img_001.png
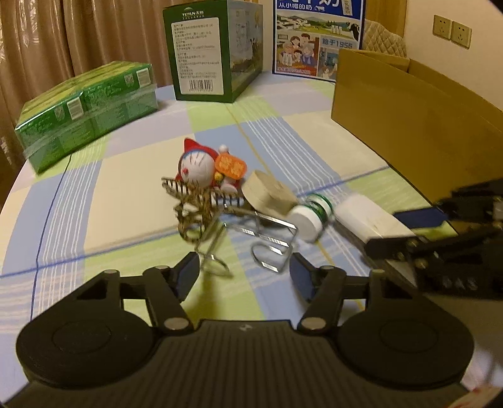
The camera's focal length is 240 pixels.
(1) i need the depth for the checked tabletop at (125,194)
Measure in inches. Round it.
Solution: 10 inches
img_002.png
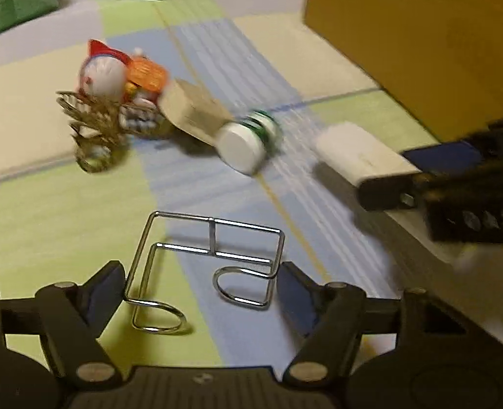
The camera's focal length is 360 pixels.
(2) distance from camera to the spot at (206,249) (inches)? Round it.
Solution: 8 inches
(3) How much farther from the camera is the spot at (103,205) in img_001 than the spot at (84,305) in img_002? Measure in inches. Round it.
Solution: 5 inches
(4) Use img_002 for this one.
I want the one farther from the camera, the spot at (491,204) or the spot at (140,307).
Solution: The spot at (140,307)
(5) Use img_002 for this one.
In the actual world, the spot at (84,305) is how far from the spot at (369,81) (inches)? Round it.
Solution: 13 inches
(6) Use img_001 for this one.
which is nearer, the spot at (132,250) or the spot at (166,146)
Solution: The spot at (132,250)
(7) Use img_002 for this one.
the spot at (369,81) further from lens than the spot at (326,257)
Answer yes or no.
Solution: Yes
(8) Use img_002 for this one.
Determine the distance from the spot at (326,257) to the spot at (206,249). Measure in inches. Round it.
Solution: 3 inches
